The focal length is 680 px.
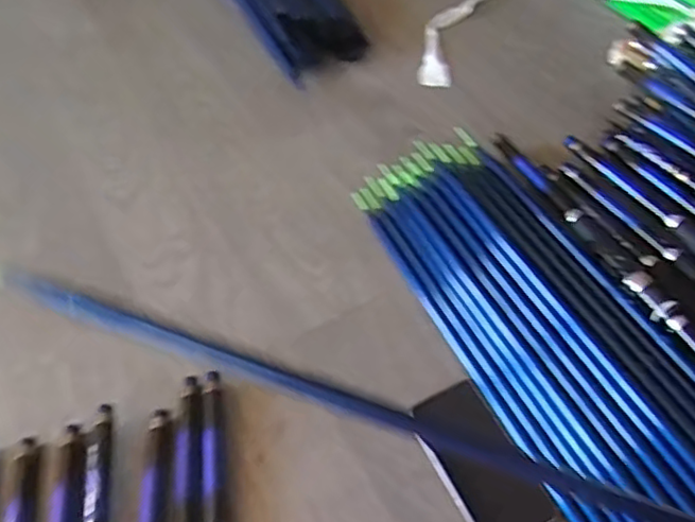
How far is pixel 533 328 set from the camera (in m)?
0.675

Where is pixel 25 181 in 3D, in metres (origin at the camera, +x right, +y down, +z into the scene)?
(-0.410, -0.100, 0.930)

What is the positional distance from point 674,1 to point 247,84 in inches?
26.80

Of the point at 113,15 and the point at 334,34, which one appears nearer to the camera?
the point at 334,34

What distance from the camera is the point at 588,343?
25.81 inches

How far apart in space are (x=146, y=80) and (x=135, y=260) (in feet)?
1.269

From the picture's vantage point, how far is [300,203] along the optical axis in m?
0.871

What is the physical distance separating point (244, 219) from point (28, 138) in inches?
14.28

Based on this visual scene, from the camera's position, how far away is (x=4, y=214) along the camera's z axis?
2.944ft

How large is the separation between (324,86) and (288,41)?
0.267 feet

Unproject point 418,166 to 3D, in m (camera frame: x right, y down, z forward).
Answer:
(0.091, -0.119, 0.853)

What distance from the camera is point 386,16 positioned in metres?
1.141

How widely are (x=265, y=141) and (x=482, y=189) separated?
31.1 cm

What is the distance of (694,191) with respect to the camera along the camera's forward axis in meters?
0.757

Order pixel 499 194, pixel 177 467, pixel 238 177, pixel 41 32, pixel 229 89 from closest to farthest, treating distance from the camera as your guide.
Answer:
pixel 177 467
pixel 499 194
pixel 238 177
pixel 229 89
pixel 41 32

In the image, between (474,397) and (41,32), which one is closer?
(474,397)

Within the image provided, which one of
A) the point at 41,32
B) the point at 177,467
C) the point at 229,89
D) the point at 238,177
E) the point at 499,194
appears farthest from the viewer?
the point at 41,32

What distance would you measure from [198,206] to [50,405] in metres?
0.301

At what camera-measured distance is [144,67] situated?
3.724 feet

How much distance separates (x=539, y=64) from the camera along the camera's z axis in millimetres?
1010

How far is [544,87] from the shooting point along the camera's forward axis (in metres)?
0.978

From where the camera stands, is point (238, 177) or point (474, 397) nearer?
point (474, 397)

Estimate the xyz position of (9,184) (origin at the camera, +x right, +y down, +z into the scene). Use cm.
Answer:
(-43.4, -9.7, 93.6)
